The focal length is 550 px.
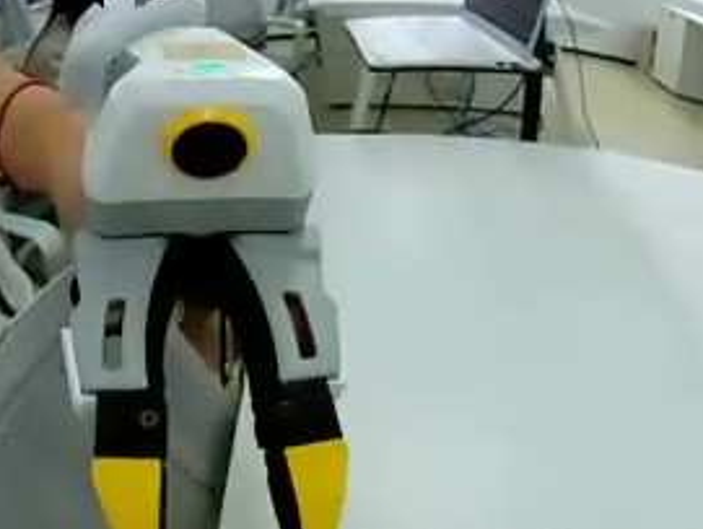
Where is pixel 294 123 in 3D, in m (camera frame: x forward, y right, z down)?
(0.163, -0.015, -0.043)

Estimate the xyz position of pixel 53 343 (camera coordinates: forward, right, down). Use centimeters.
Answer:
(27.1, -16.5, 3.8)

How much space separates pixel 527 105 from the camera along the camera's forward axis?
100.1 cm

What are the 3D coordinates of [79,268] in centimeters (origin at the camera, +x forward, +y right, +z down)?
(17.1, -9.2, -0.2)

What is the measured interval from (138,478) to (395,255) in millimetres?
428

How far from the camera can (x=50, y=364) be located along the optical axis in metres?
0.266

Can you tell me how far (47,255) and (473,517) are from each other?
93.7 centimetres

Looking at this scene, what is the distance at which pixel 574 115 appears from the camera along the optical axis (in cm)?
318.8

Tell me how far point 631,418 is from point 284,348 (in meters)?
0.338

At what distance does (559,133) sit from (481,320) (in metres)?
2.746

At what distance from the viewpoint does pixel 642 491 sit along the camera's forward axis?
1.101 feet

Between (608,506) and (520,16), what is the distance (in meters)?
0.746

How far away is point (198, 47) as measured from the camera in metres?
0.164

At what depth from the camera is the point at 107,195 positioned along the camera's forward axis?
0.538 ft

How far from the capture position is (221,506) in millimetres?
346

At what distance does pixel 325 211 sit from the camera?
0.622 meters

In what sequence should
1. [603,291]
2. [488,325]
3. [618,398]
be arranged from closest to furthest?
[618,398], [488,325], [603,291]

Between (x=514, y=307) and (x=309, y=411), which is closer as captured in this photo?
(x=309, y=411)

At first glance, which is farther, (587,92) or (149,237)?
(587,92)

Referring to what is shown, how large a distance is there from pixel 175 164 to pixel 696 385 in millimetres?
467

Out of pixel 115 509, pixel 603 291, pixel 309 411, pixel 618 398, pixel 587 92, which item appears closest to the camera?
pixel 115 509

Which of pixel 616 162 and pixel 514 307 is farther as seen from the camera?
pixel 616 162

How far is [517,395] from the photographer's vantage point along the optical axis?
1.330 ft
